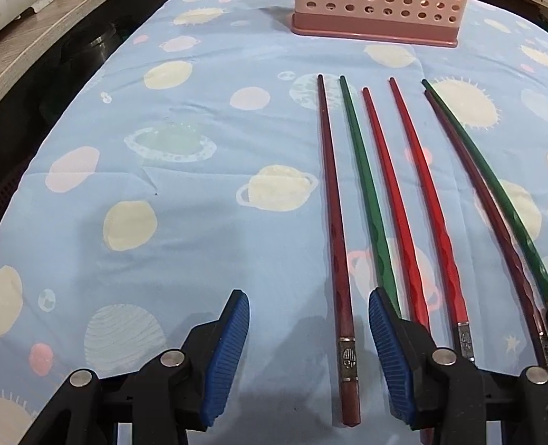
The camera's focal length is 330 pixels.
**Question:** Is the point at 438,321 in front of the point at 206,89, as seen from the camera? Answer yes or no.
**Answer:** Yes.

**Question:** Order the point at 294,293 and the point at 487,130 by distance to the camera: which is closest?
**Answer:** Of the point at 294,293 and the point at 487,130, the one in front from the camera's view is the point at 294,293.

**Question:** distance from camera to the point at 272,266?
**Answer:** The point at 272,266 is at a depth of 160 millimetres.

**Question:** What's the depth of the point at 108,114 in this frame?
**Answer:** The camera depth at the point at 108,114 is 236 millimetres.

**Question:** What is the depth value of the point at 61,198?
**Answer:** The depth of the point at 61,198 is 192 millimetres.

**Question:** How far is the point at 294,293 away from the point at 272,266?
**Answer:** The point at 294,293 and the point at 272,266 are 18 millimetres apart.

